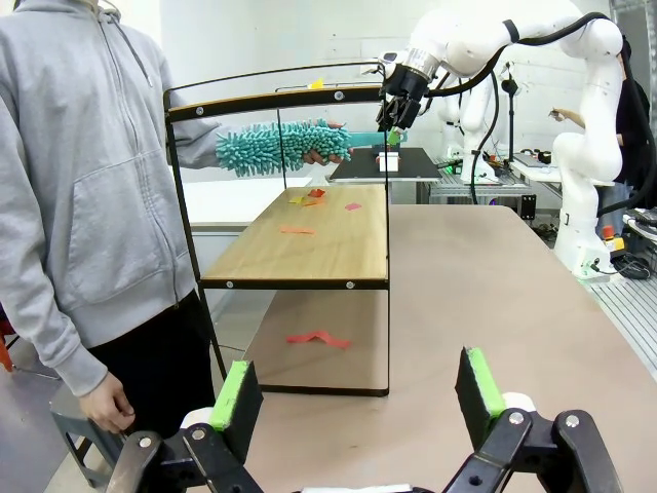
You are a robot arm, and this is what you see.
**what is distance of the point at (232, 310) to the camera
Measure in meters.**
Roughly 2.258 m.

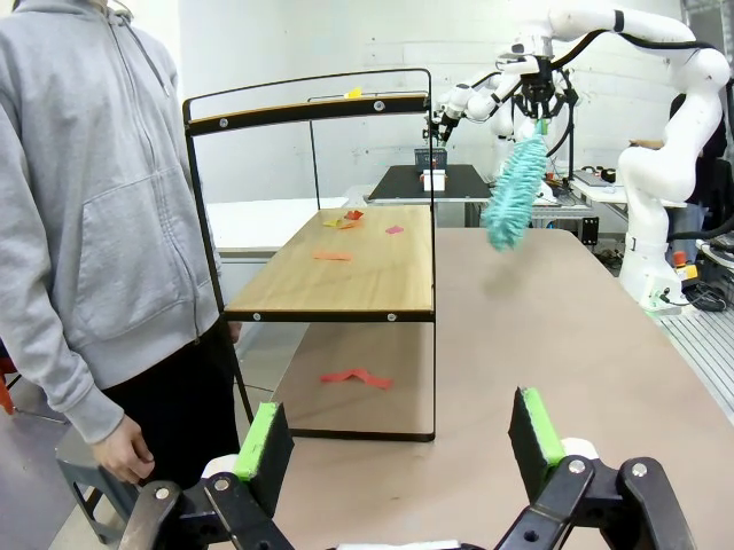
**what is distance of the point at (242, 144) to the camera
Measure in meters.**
Roughly 2.352 m.

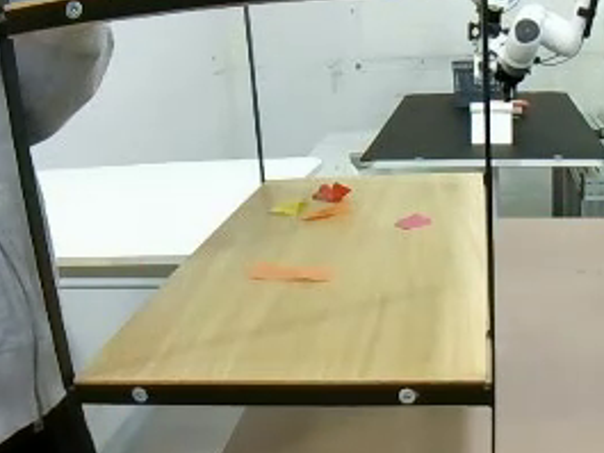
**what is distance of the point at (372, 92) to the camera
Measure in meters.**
Roughly 3.587 m.

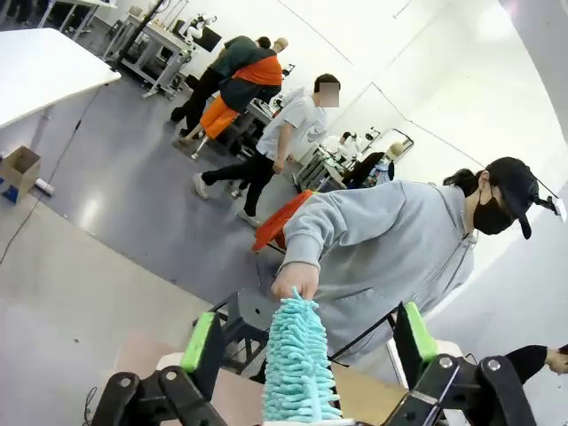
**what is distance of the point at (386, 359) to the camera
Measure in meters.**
Roughly 1.368 m.

